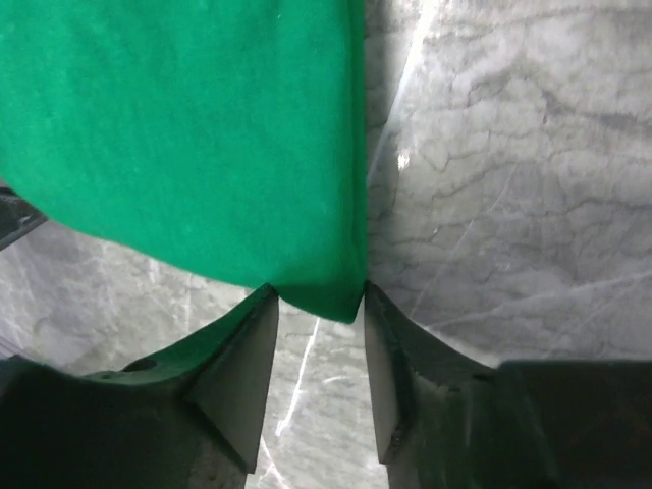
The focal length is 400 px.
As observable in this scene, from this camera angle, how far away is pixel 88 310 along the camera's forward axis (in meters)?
0.315

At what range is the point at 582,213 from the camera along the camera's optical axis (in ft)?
0.333

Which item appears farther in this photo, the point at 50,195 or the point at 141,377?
the point at 50,195

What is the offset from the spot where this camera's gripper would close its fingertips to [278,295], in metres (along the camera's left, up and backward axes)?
(0.015, -0.002, -0.002)

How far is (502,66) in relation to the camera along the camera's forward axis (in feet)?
0.315

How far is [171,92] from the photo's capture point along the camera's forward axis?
0.129 metres

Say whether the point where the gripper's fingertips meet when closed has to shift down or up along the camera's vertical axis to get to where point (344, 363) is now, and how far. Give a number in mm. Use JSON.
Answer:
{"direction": "down", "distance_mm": 35}

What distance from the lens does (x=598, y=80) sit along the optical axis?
0.288 feet

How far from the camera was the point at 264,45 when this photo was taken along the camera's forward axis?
0.110 meters

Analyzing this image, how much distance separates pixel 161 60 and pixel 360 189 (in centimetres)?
7.5

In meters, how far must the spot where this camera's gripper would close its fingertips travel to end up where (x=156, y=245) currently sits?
0.071

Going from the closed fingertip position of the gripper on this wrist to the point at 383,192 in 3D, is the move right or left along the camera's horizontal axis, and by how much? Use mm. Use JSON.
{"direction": "right", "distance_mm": 21}

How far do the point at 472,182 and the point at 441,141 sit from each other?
0.015 m

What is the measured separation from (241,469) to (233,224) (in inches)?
3.04

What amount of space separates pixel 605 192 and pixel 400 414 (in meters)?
0.076

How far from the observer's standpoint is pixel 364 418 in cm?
18.9

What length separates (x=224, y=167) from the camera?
0.434 feet

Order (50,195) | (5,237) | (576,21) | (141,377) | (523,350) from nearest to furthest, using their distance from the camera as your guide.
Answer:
1. (141,377)
2. (576,21)
3. (523,350)
4. (50,195)
5. (5,237)

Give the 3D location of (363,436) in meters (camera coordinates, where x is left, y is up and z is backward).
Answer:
(-0.014, -0.096, -0.197)

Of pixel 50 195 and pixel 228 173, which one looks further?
pixel 50 195

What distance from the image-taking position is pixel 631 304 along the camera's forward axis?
0.345ft

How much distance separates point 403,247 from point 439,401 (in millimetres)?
91

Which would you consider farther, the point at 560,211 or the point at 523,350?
the point at 523,350

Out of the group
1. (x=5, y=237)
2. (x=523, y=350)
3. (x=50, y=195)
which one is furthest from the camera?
(x=5, y=237)

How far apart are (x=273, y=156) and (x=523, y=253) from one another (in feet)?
0.260

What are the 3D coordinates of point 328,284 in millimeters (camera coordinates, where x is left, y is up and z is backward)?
(2, -14, -137)

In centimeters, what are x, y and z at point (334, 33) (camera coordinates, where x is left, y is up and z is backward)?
(0.0, 5.4, -10.3)
